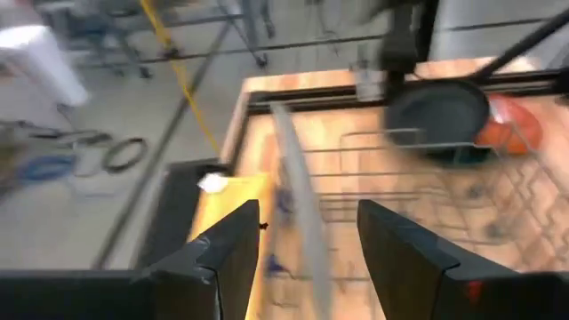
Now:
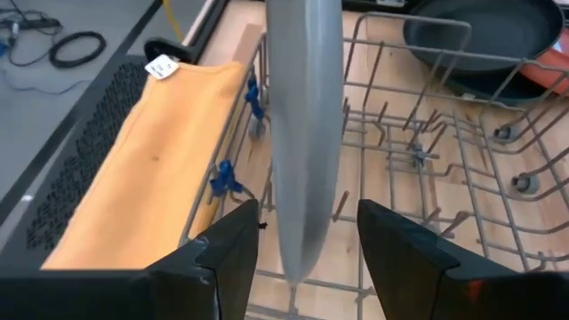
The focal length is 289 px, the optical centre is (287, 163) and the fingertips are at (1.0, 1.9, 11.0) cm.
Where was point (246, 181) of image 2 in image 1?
[285, 263]
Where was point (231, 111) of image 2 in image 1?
[266, 211]
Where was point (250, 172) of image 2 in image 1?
[287, 256]
